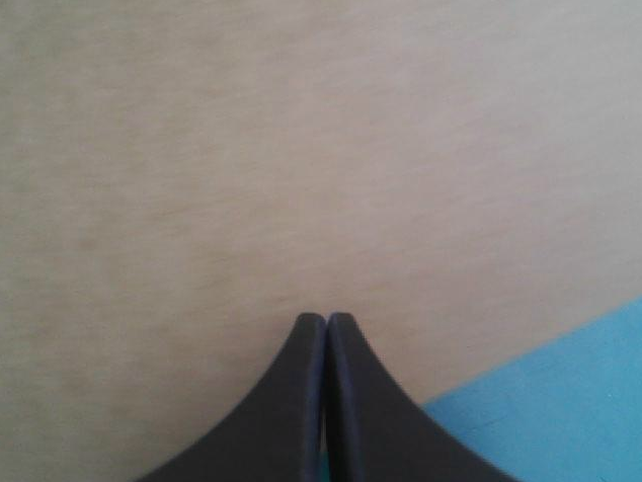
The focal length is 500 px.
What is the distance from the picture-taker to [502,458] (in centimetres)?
18.7

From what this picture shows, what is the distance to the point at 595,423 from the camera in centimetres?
18.9

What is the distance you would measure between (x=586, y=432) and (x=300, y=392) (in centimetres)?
15.2

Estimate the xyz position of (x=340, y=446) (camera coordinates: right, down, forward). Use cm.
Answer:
(0.3, 3.2, 8.1)

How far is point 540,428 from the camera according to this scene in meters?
0.190

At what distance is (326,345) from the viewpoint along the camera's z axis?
0.105 m

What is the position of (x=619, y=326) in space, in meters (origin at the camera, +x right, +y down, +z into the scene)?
(0.115, 0.033, 0.198)

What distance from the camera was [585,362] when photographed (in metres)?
0.195

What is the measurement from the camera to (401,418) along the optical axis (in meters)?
0.077

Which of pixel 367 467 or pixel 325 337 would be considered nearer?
pixel 367 467

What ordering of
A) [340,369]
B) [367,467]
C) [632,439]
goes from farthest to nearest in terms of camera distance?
[632,439] → [340,369] → [367,467]

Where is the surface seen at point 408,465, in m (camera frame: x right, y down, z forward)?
(0.011, 0.028, 0.064)

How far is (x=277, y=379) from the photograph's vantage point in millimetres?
88

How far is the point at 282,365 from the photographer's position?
0.093m

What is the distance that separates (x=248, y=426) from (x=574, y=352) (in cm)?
16.4

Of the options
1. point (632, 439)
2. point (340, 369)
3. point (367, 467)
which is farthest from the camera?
point (632, 439)

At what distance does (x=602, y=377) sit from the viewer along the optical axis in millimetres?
194

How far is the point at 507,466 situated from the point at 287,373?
0.133 m

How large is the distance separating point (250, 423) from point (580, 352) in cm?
16.5

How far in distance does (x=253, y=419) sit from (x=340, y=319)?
0.137ft

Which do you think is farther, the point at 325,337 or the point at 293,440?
the point at 325,337
